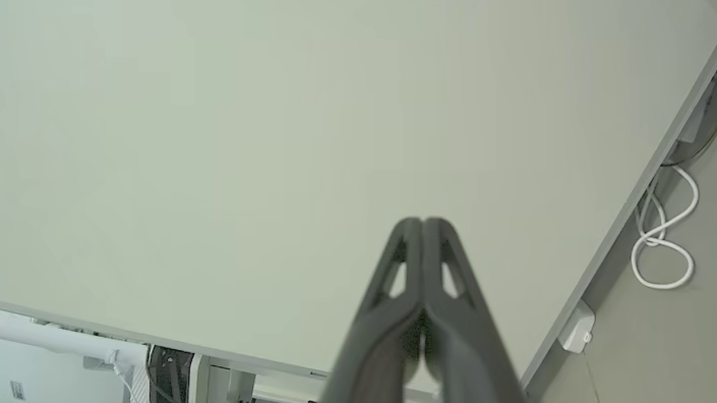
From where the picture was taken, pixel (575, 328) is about 94.7 centimetres away.
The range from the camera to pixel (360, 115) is 75.7 centimetres.
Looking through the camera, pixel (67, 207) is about 89.6 centimetres away.
